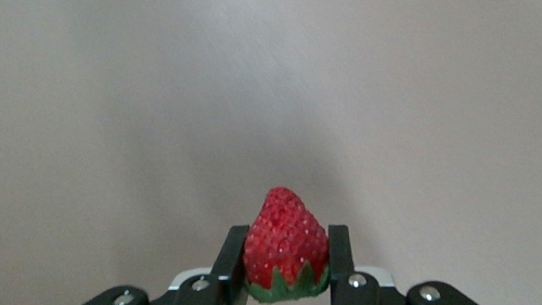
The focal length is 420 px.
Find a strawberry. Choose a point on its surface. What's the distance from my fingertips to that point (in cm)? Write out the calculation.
Where the fingertips would meet: at (289, 252), depth: about 16.4 cm
Strawberry: at (286, 244), depth: about 13.2 cm
Ahead = object depth - fingertip depth = 13.2 - 16.4 = -3.2 cm
Right of the fingertips: about 0.1 cm
Down from the fingertips: about -1.4 cm
Straight-line distance = sqrt(ahead^2 + right^2 + down^2) = sqrt((-3.2)^2 + 0.1^2 + (-1.4)^2) = 3.5 cm
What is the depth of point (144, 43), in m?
0.264
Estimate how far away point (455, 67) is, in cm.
24.8
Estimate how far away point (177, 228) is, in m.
0.220
